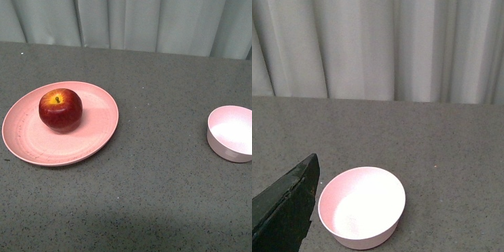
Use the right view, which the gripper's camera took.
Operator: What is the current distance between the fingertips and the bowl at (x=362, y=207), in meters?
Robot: 0.359
